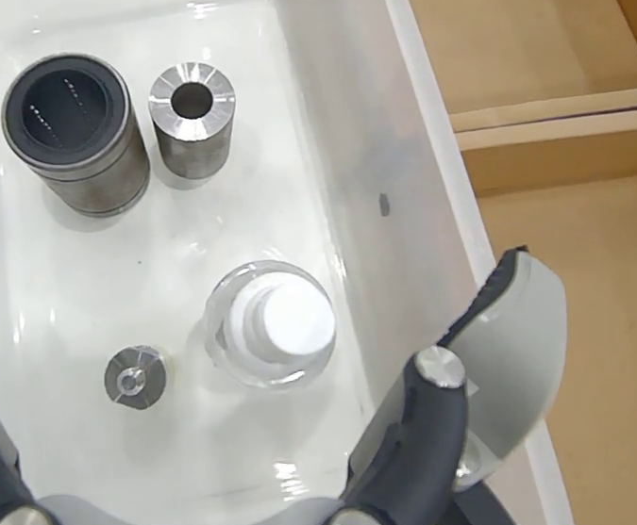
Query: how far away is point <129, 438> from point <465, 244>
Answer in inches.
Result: 6.7
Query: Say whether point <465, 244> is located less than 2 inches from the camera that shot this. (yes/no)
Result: no
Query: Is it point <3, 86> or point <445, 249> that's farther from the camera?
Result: point <3, 86>
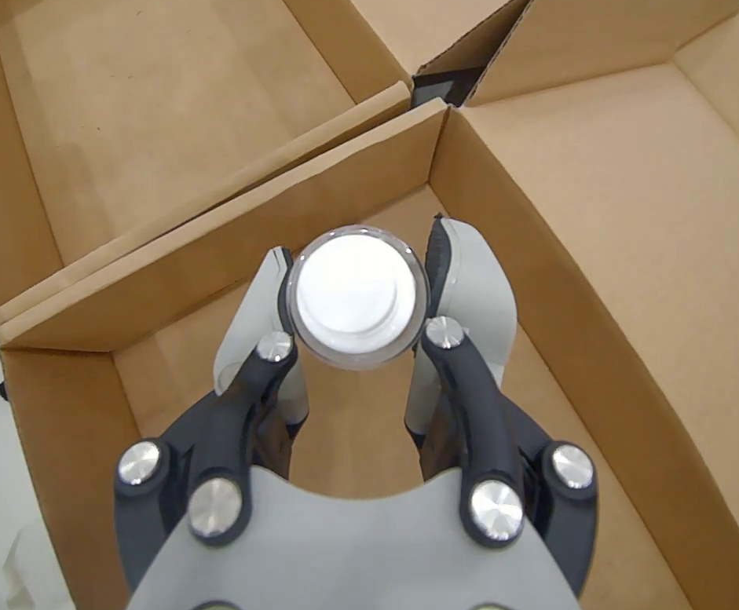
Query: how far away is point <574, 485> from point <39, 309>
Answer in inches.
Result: 7.4
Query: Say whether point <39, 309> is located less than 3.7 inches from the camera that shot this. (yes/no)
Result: no
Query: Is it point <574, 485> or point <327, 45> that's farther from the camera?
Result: point <327, 45>
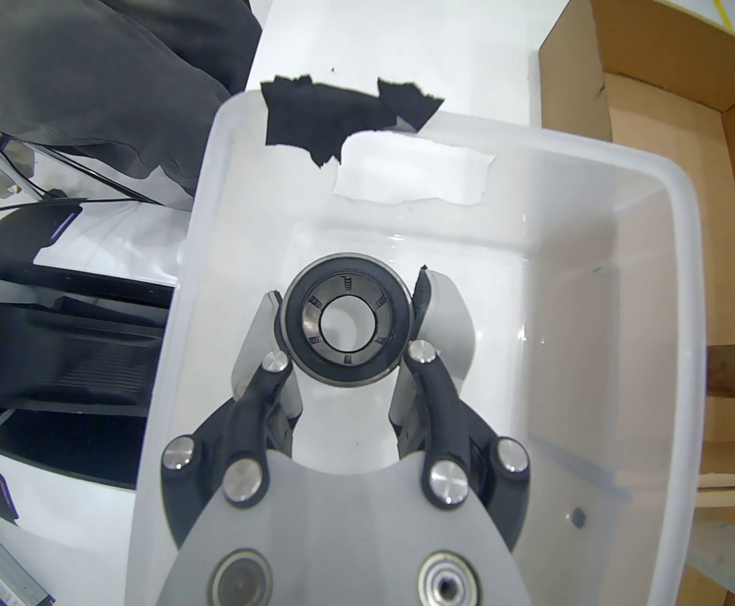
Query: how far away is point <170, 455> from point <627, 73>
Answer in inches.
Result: 15.8
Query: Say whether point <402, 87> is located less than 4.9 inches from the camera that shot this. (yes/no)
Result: yes
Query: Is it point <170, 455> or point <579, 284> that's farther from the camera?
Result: point <579, 284>
